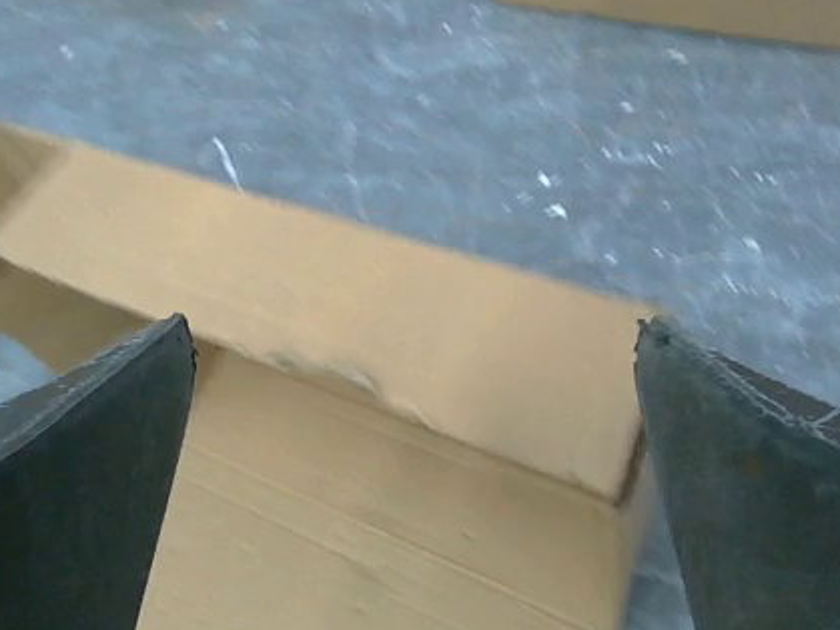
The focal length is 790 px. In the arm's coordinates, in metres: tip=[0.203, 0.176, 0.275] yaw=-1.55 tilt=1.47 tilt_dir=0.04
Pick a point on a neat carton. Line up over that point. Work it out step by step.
Neat carton: at (405, 522)
Spot straight below the gripper: (543, 584)
Gap right in the picture ~ -0.066 m
Gap up in the picture ~ 0.032 m
Picture right, in the arm's axes = (cos(yaw), sin(yaw)) = (cos(-1.55), sin(-1.55)) = (0.021, -1.000)
Picture up, in the arm's axes = (-sin(yaw), cos(yaw)) = (1.000, 0.021)
Move = gap right * picture right + gap up * picture up = -0.066 * (0.021, -1.000) + 0.032 * (1.000, 0.021) = (0.031, 0.067) m
New position = tip + move = (0.203, 0.176) + (0.031, 0.067) = (0.234, 0.243) m
Distance to move = sqrt(0.031**2 + 0.067**2) = 0.074 m
Lined up to begin with (within 0.02 m)? 0.074 >= 0.02, so no
